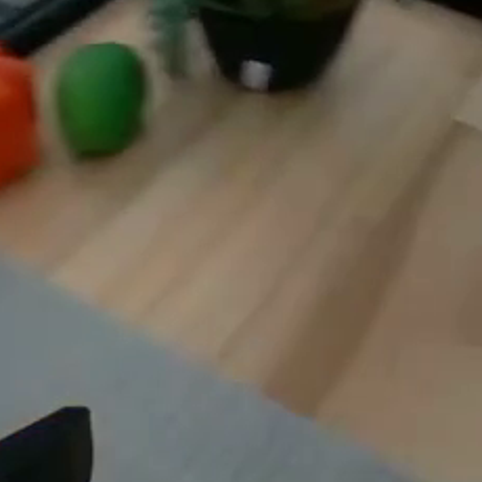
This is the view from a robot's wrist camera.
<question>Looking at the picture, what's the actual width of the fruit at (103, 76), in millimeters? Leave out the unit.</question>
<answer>46</answer>
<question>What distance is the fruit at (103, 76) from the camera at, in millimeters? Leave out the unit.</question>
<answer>350</answer>
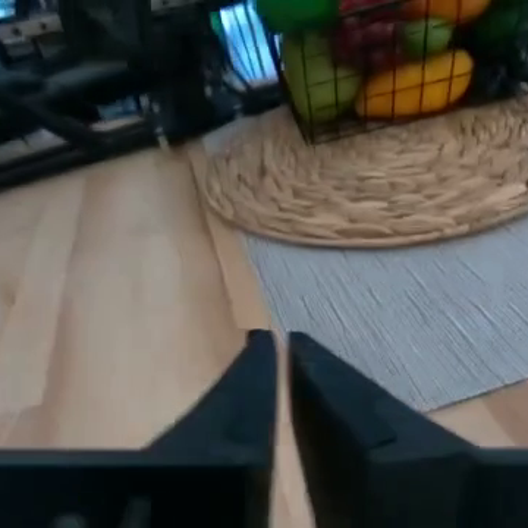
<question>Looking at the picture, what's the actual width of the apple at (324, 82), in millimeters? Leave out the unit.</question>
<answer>57</answer>
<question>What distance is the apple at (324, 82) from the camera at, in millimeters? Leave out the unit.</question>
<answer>459</answer>
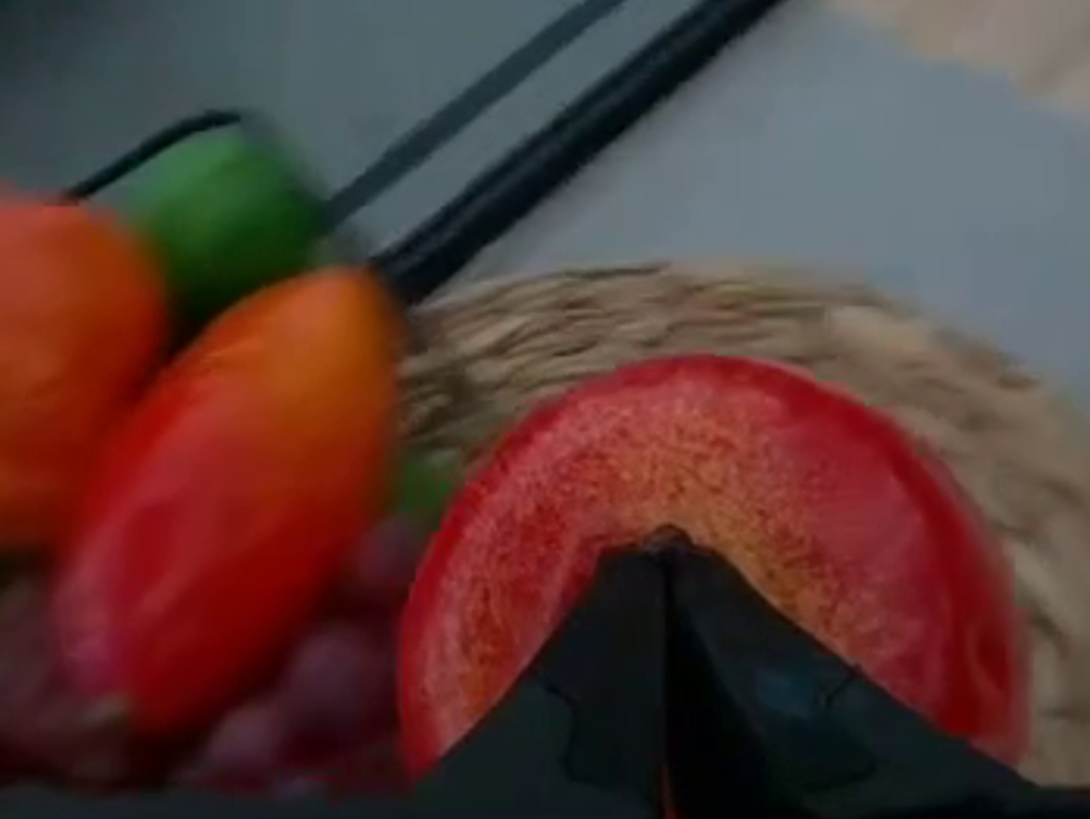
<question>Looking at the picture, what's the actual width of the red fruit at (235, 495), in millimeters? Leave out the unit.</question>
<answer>56</answer>
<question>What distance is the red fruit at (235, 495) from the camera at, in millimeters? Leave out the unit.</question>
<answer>203</answer>
